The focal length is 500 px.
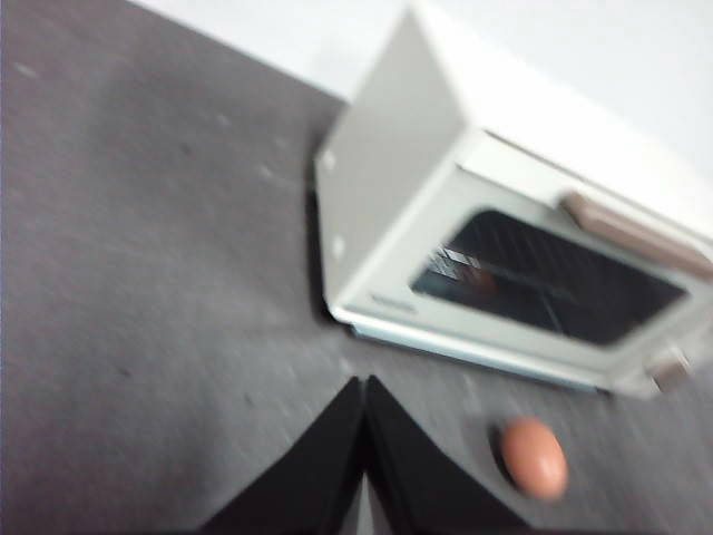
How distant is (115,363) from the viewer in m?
0.294

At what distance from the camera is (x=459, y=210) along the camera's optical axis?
12.27 inches

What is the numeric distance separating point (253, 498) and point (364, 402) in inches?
1.38

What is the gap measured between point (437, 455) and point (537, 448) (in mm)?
337

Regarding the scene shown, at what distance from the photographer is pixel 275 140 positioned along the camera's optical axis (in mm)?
557

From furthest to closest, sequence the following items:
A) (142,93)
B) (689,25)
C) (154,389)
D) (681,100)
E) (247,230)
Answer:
(681,100)
(689,25)
(142,93)
(247,230)
(154,389)

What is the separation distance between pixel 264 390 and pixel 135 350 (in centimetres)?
8.3

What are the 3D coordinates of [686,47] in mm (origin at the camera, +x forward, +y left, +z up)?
(708, -450, 309)

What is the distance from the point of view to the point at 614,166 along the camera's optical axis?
33.9cm

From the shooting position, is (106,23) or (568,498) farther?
(106,23)

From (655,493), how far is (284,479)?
1.674 feet

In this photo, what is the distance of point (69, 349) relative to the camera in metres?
0.286

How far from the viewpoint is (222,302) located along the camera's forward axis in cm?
36.4

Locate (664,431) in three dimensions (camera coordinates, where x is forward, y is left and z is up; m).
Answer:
(0.548, -0.323, -0.177)

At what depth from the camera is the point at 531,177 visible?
29.6 centimetres

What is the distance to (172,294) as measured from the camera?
347mm

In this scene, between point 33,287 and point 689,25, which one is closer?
point 33,287
